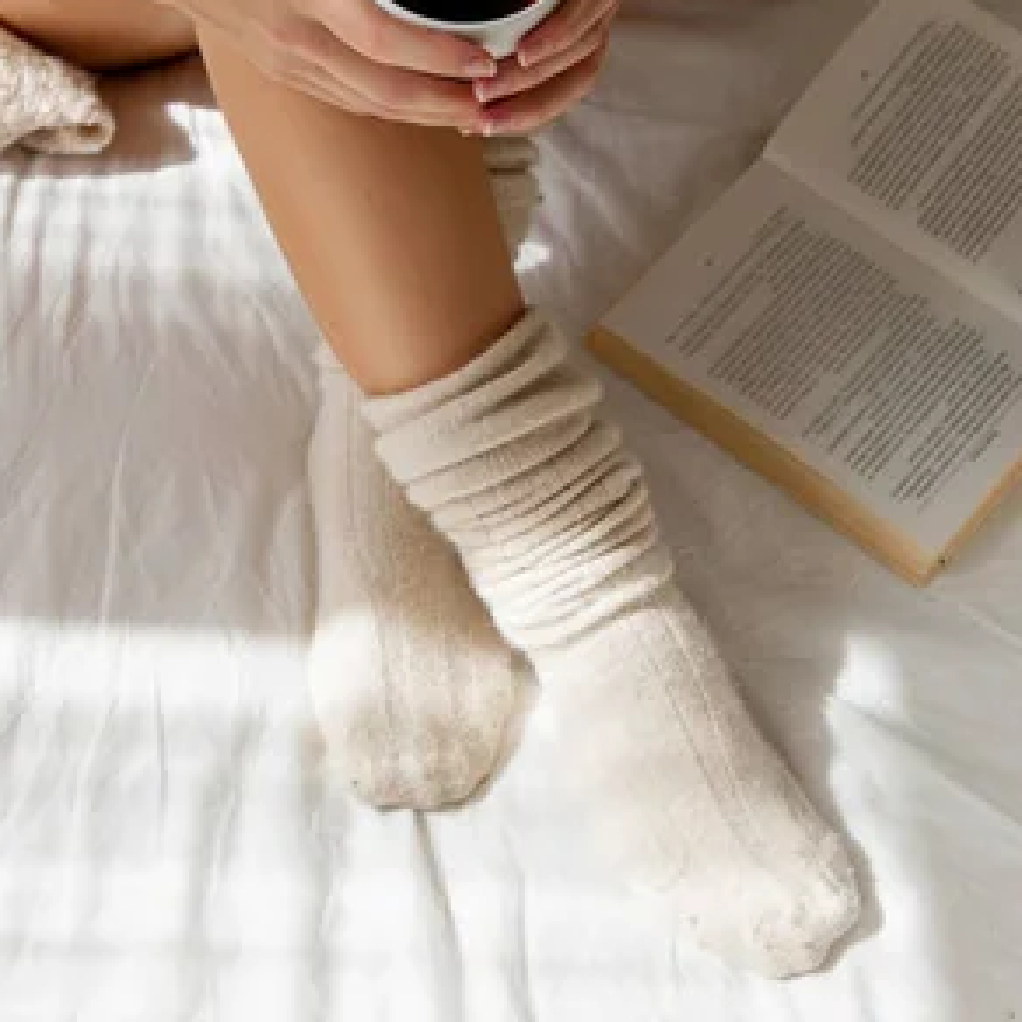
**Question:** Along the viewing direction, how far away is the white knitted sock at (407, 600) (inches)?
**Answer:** Depth: 51.1 inches.

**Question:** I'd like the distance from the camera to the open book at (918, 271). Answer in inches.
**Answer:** Maybe 55.5 inches.

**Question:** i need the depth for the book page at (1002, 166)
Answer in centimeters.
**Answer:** About 142.8 centimeters from the camera.

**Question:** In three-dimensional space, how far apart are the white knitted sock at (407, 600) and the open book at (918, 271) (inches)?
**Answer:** It comes to 11.7 inches.

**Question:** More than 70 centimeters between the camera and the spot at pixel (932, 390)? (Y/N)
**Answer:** Y

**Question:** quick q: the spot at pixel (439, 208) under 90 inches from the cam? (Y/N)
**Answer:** Y

